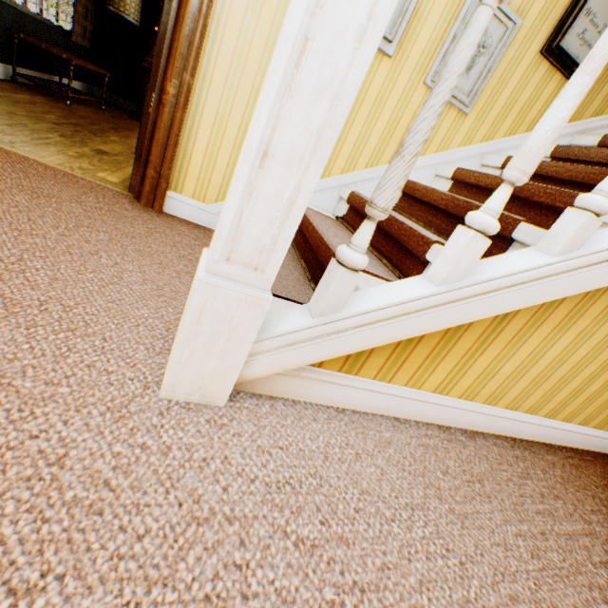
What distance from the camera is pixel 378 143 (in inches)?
91.2

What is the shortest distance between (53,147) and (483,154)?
346 centimetres

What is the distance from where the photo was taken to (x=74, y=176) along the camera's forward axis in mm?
2096

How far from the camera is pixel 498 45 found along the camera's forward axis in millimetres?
2117

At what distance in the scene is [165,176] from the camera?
2.08 metres

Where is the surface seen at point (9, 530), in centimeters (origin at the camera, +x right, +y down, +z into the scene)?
(-53, 41, 55)

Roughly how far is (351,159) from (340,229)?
732 mm

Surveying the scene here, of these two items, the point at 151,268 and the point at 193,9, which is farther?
the point at 193,9

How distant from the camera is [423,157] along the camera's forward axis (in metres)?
2.43

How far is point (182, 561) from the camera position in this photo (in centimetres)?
62

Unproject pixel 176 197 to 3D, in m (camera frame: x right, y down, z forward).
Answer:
(-0.94, -0.78, 2.22)

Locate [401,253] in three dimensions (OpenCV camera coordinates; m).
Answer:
(0.49, -0.26, 1.54)

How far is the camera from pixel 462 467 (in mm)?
1242

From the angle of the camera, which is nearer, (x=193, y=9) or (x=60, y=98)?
(x=193, y=9)

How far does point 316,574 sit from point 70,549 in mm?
510

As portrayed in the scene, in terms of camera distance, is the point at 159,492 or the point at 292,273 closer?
the point at 159,492

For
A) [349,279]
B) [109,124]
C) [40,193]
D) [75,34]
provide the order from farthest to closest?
[75,34], [109,124], [40,193], [349,279]

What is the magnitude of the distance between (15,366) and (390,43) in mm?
2556

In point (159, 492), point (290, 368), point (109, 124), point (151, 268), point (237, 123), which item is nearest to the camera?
point (159, 492)

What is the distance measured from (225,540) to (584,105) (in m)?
3.72

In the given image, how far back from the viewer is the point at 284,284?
141cm

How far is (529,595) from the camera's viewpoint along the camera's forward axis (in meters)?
0.89

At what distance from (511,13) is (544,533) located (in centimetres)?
298
